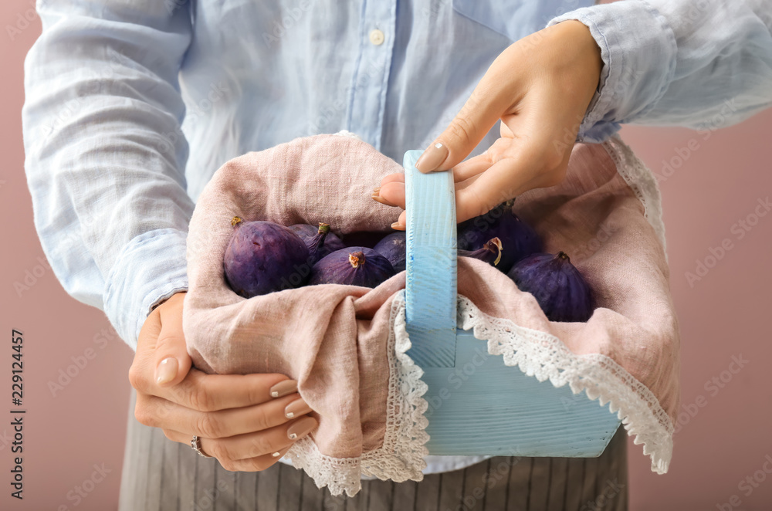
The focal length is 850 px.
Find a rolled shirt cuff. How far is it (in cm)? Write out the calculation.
Location: (144, 279)
Endpoints: (115, 329), (174, 228)
Span in pixels = sqrt((174 - 115)^2 + (329 - 228)^2) = 117 px
Physical span: about 9.0 cm
Depth = focal length * physical span / span in pixels = 850 * 9.0 / 117 = 65.4 cm
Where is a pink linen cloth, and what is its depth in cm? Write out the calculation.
Location: (368, 316)
Endpoints: (187, 297), (673, 309)
Span in pixels = sqrt((673 - 187)^2 + (309 - 297)^2) = 486 px
Physical span: about 31.1 cm
Depth = focal length * physical span / span in pixels = 850 * 31.1 / 486 = 54.4 cm
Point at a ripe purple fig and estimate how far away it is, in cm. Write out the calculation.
Location: (555, 286)
Endpoints: (520, 261), (591, 314)
Span in pixels = sqrt((591 - 520)^2 + (314 - 261)^2) = 89 px
Physical span: about 5.9 cm
Depth = focal length * physical span / span in pixels = 850 * 5.9 / 89 = 56.3 cm
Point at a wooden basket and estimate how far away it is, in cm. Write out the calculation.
Location: (458, 357)
Endpoints: (405, 153), (535, 454)
Span in pixels = sqrt((535 - 405)^2 + (454 - 153)^2) = 328 px
Physical span: about 20.8 cm
Depth = focal length * physical span / span in pixels = 850 * 20.8 / 328 = 53.9 cm
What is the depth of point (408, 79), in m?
0.791
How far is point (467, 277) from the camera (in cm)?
55.0
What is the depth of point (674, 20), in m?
0.653
